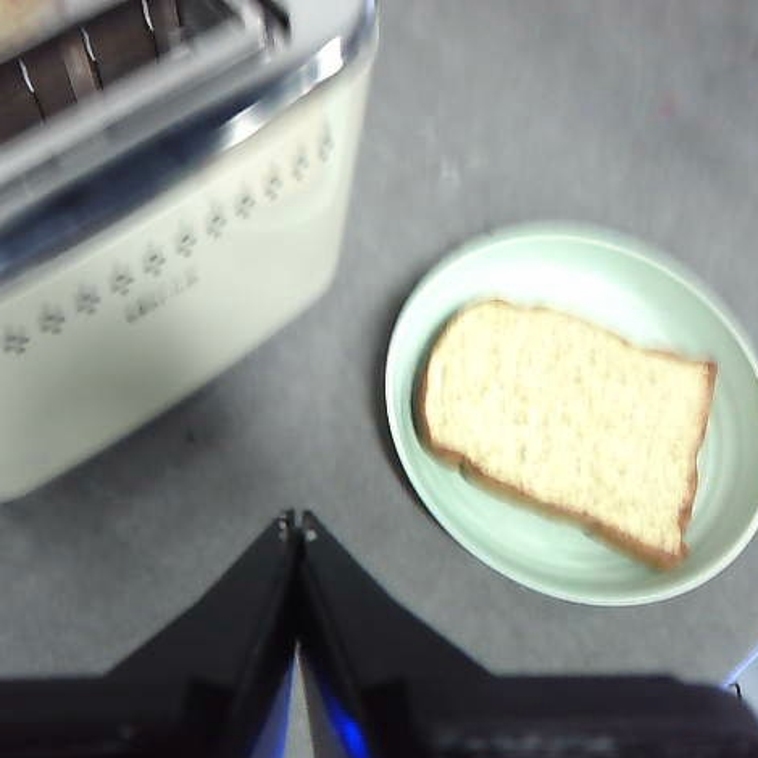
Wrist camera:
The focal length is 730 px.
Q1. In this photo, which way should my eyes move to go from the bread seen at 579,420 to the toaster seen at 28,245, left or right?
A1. left

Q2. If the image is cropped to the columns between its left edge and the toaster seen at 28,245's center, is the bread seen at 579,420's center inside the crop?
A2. no

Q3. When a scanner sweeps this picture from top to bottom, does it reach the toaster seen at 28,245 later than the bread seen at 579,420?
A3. no

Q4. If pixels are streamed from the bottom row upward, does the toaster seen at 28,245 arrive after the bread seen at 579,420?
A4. yes

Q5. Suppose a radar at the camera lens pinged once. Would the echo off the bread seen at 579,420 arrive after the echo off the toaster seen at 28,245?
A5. yes

